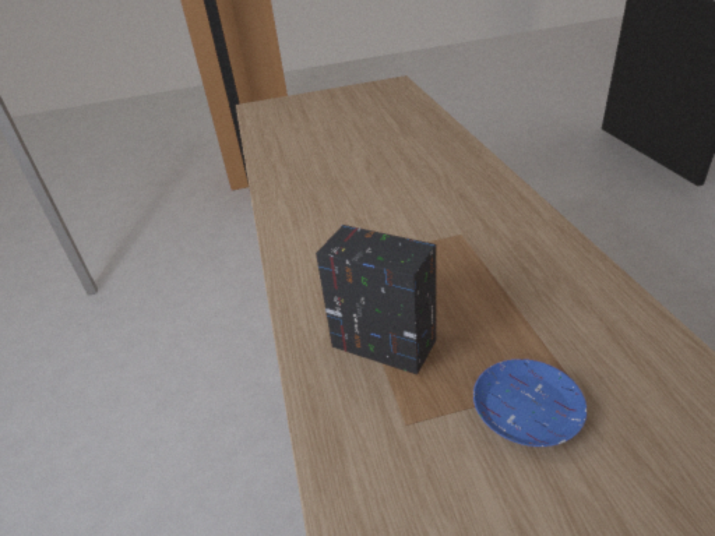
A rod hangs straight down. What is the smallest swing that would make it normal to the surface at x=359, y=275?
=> about 90°
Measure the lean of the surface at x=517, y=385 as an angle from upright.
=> about 90°
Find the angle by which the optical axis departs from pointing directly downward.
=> about 53°
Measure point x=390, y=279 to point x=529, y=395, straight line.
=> about 0.25 meters
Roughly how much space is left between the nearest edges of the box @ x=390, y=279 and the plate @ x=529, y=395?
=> about 0.09 meters
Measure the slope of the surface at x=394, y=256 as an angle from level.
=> about 0°
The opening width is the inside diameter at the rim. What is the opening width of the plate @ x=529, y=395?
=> about 0.14 meters
